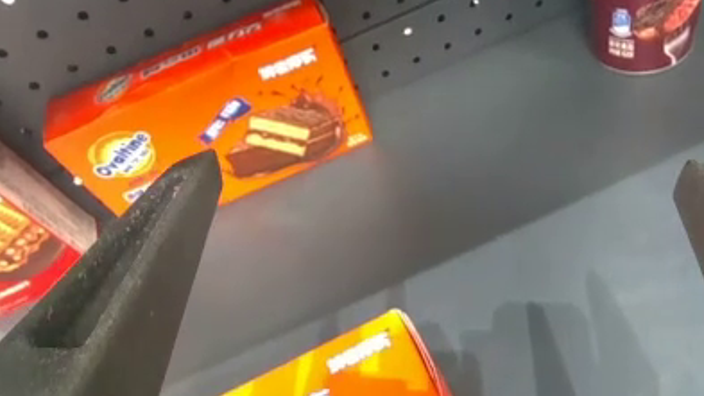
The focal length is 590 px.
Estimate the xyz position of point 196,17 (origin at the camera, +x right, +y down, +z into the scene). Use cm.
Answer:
(-9.4, -11.1, 37.3)

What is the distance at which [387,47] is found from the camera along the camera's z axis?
1.390 feet

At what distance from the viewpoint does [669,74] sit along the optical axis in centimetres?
38.3

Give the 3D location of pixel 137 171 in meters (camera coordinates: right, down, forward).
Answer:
(-0.135, -0.017, 0.390)

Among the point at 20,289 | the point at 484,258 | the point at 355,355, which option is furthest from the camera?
the point at 20,289

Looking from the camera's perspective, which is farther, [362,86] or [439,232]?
[362,86]

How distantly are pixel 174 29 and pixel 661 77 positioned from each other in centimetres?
31.8

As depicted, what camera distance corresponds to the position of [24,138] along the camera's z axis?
0.398 meters

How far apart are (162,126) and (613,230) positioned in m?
0.275

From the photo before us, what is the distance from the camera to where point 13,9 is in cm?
33.9

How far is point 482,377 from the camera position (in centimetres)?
30.0

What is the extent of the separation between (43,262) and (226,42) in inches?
7.65

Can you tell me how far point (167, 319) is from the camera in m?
0.104

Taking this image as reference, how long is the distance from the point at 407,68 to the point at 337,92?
8.0 cm

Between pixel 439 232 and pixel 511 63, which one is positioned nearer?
pixel 439 232

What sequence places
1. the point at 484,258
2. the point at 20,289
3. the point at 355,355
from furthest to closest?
1. the point at 20,289
2. the point at 484,258
3. the point at 355,355

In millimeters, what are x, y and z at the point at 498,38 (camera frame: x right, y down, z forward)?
(112, -120, 441)

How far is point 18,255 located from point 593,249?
35.8 centimetres

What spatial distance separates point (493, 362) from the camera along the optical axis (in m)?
0.302

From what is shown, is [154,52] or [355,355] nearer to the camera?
[355,355]

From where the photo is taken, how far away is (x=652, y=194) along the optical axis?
332 mm

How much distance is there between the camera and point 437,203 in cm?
37.5

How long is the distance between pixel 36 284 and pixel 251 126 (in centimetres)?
18.5
